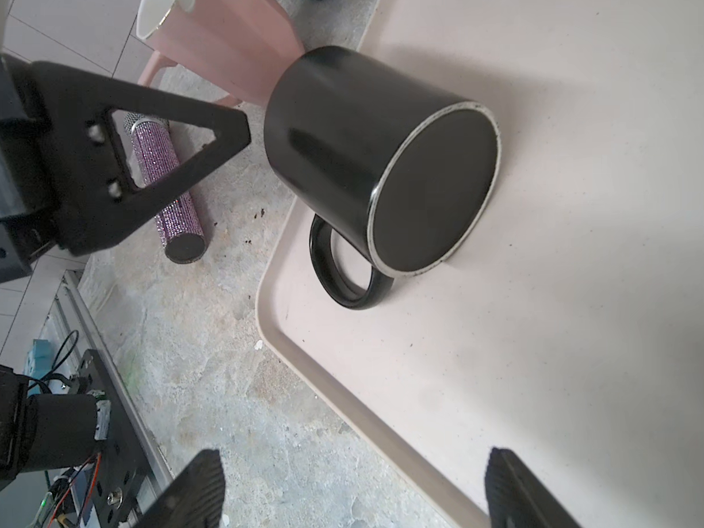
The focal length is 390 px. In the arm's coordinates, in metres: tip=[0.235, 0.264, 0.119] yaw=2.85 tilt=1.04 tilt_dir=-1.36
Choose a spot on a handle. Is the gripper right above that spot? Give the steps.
Handle: pixel (350, 297)
Where the gripper would land: (495, 448)
Error right in the picture ~ -0.075 m
Error up in the picture ~ 0.076 m
Picture right, in the arm's axes = (cos(yaw), sin(yaw)) = (cos(2.85), sin(2.85)) = (-0.958, 0.287)
Picture up, in the arm's axes = (-sin(yaw), cos(yaw)) = (-0.287, -0.958)
Move = error right * picture right + error up * picture up = -0.075 * (-0.958, 0.287) + 0.076 * (-0.287, -0.958) = (0.050, -0.094) m
Target = tip + move = (0.235, 0.264) + (0.050, -0.094) = (0.285, 0.170) m
Length of the move = sqrt(0.050**2 + (-0.094)**2) = 0.106 m
Lined up (within 0.02 m)? 0.106 >= 0.02, so no
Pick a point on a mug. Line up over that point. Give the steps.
Mug: pixel (385, 150)
Where the gripper would land: (495, 448)
Error right in the picture ~ 0.002 m
Error up in the picture ~ 0.099 m
Picture right, in the arm's axes = (cos(yaw), sin(yaw)) = (cos(2.85), sin(2.85)) = (-0.958, 0.287)
Picture up, in the arm's axes = (-sin(yaw), cos(yaw)) = (-0.287, -0.958)
Move = error right * picture right + error up * picture up = 0.002 * (-0.958, 0.287) + 0.099 * (-0.287, -0.958) = (-0.030, -0.094) m
Target = tip + move = (0.235, 0.264) + (-0.030, -0.094) = (0.205, 0.170) m
Length of the move = sqrt((-0.030)**2 + (-0.094)**2) = 0.099 m
Lined up before the move (within 0.02 m)? 0.099 >= 0.02, so no
